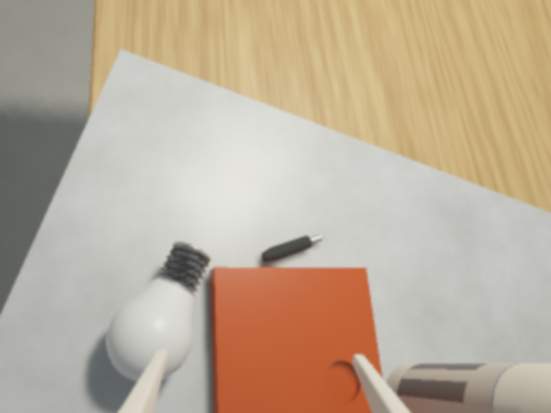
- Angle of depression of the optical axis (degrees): 62
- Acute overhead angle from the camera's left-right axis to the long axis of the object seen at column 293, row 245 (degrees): 23
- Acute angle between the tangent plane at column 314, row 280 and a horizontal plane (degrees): 0
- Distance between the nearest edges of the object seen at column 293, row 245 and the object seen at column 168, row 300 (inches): 1.7
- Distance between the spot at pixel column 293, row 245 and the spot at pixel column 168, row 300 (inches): 4.0
